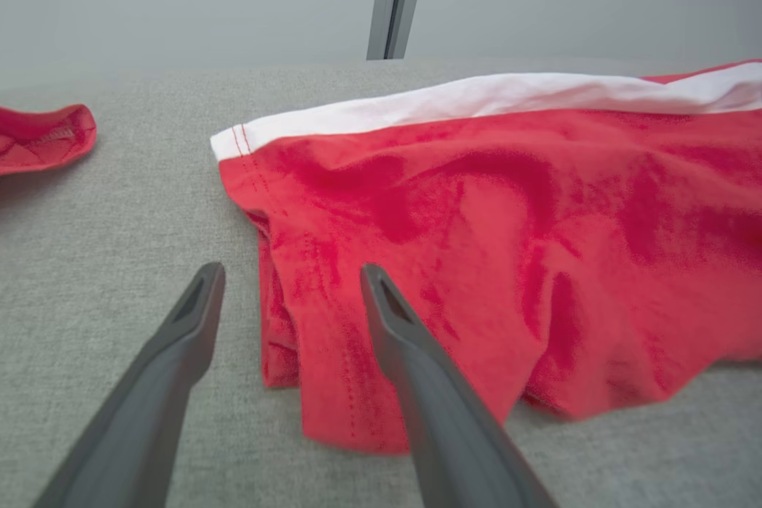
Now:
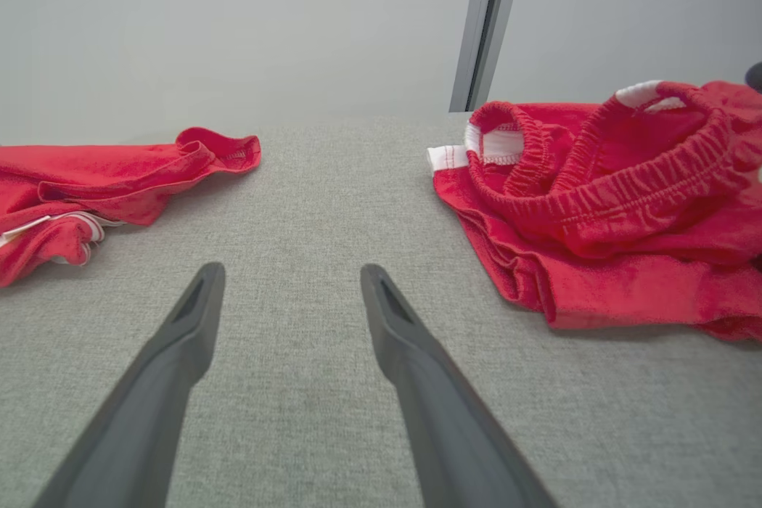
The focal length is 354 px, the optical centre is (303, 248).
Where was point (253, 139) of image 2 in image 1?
[80, 110]
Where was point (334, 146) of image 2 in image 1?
[211, 113]
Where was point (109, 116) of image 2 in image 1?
out of view
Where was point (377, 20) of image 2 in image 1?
out of view
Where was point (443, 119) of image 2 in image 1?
[357, 70]
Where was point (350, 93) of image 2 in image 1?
[254, 33]
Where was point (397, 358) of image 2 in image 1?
on the gripper
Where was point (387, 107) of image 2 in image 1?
[300, 50]
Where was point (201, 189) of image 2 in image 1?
out of view
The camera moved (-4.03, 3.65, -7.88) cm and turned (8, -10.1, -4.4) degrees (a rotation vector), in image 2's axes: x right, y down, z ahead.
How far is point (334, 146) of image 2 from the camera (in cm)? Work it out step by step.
Match in image 1: (211, 113)
Lens distortion: small
With the camera's turn undone = (211, 113) rotated by (-8, 10.1, 4.4) degrees = (286, 166)
Disparity in x = 286 − 334 = -48 px
Pixels from centre = 286 − 303 = -17 px
Depth = (focal length × move right − pixels from centre × move ahead) / disparity = (354 × (-4.03) − (-17) × (-7.88)) / (-48) = (-1426.62 − 133.96) / (-48) = -1560.58 / (-48) = 32.5 cm
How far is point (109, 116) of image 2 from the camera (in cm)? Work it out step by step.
Match in image 1: out of view, so can't triangulate
Depth ≈ 71.1 cm
